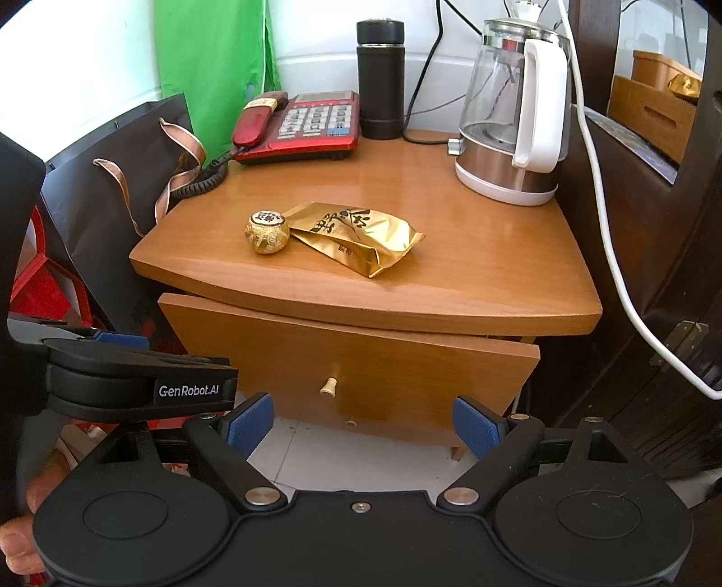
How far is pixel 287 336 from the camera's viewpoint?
0.286m

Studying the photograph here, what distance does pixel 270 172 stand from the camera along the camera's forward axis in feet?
1.307

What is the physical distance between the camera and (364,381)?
12.41 inches

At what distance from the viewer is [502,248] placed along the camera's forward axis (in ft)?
0.921

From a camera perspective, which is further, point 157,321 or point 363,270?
point 157,321

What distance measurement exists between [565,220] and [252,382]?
40.1 cm

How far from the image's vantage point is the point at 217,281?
0.881 ft

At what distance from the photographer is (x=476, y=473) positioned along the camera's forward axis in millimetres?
61

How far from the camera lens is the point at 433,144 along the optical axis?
0.455 meters

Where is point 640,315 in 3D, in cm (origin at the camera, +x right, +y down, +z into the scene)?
(20.9, -0.1, 19.2)

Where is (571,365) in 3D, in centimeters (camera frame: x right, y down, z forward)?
(21.6, 5.2, 30.2)

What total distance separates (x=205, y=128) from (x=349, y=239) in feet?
1.490

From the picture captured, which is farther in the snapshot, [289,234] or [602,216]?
[289,234]

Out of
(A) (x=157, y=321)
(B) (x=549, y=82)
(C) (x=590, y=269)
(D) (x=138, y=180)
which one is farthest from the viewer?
(A) (x=157, y=321)

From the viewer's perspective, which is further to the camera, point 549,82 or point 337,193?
point 337,193

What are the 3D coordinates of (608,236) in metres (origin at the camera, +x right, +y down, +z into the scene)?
(0.195, -0.063, 0.213)

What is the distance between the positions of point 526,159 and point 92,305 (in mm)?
481

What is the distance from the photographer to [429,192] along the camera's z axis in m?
0.348

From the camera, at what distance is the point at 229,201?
0.352 metres

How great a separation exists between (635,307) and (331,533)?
10.45 inches

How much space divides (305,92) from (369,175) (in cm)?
30.6

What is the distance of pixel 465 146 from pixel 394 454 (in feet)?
1.754

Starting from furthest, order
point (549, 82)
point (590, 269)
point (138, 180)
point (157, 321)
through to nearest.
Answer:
1. point (157, 321)
2. point (138, 180)
3. point (590, 269)
4. point (549, 82)
